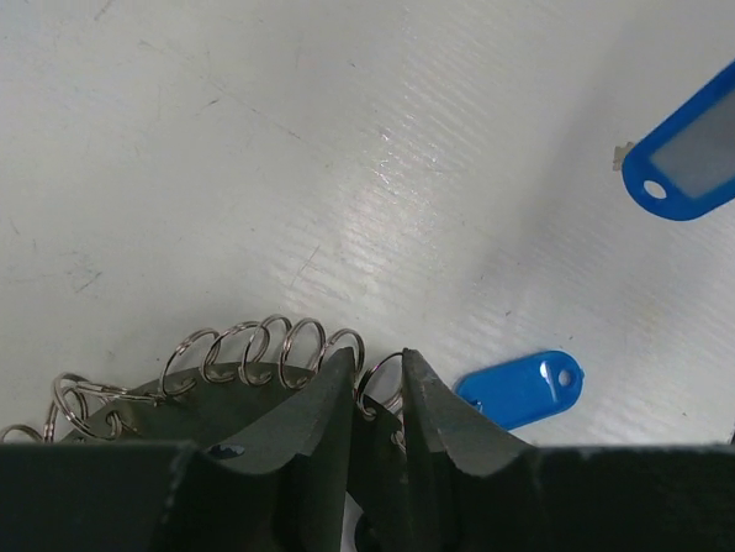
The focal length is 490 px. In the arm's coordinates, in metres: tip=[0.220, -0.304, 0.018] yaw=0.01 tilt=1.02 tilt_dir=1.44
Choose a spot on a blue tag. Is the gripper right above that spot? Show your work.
Blue tag: at (528, 389)
Where the gripper would land: (371, 360)
Gap right in the picture ≈ 0.054 m
Gap up in the picture ≈ -0.011 m
Picture right, in the arm's axes = (cos(yaw), sin(yaw)) = (cos(0.01), sin(0.01)) = (1.000, 0.010)
Picture up, in the arm's axes = (-sin(yaw), cos(yaw)) = (-0.010, 1.000)
Move = gap right × picture right + gap up × picture up = 0.054 × (1.000, 0.010) + (-0.011) × (-0.010, 1.000) = (0.054, -0.010) m
Target = tip + move = (0.220, -0.304) + (0.054, -0.010) = (0.274, -0.314) m
Distance to move = √(0.054² + (-0.010)²) = 0.055 m
Lined up (within 0.02 m)? 0.055 ≥ 0.02, so no
